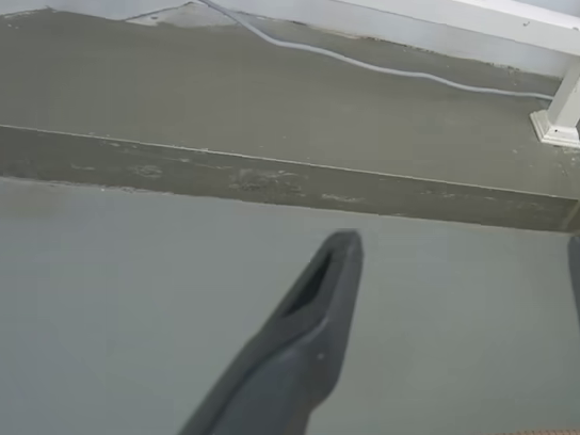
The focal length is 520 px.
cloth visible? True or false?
False
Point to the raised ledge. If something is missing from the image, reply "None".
(191, 97)
